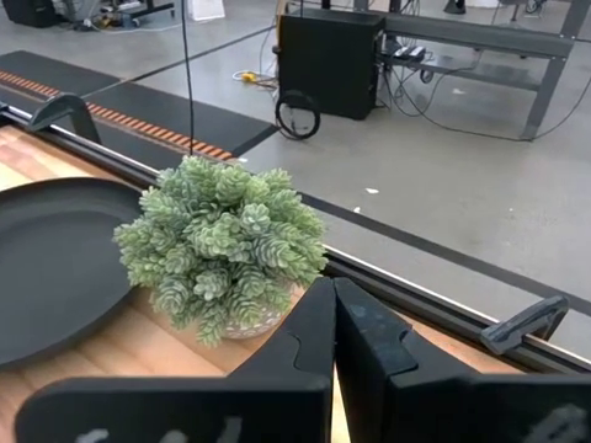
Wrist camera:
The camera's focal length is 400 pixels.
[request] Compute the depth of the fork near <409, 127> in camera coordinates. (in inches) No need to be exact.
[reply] can't see any fork
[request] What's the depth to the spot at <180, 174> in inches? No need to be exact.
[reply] 12
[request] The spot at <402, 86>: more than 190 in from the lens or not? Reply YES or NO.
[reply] NO
